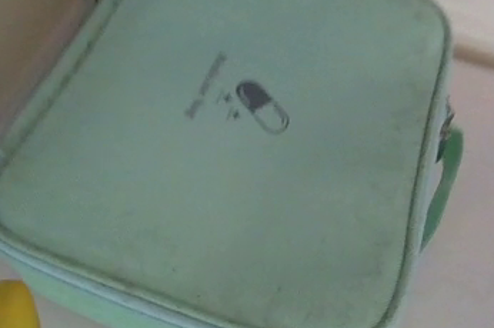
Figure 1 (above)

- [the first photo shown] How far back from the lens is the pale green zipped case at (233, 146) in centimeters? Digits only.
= 31.1
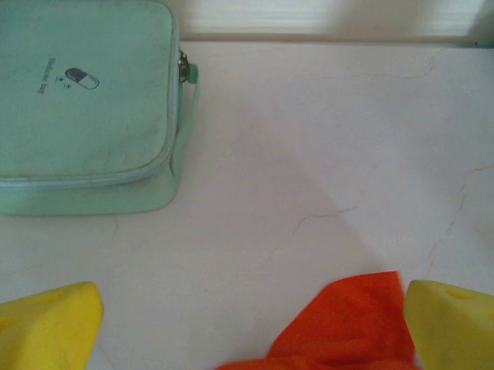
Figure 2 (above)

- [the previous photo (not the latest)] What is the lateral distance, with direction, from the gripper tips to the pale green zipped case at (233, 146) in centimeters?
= left 2.6
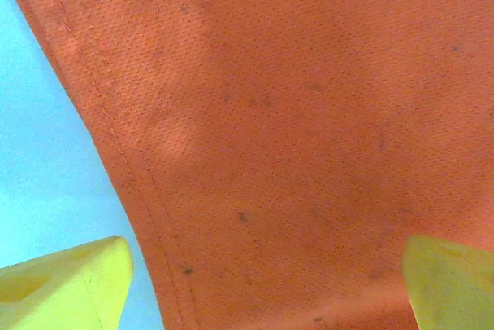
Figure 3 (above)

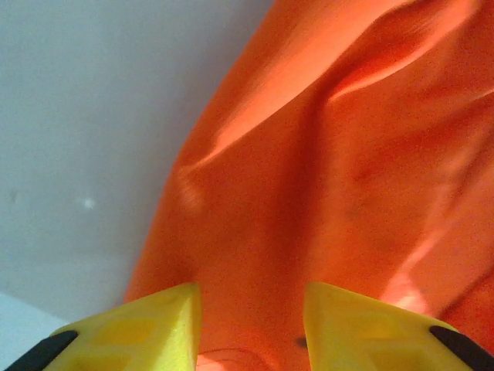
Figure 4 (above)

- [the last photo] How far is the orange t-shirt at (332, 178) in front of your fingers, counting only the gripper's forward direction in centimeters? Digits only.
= 2.3
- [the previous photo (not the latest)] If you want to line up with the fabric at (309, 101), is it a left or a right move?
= right
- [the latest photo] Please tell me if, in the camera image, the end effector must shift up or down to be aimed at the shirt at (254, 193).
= up
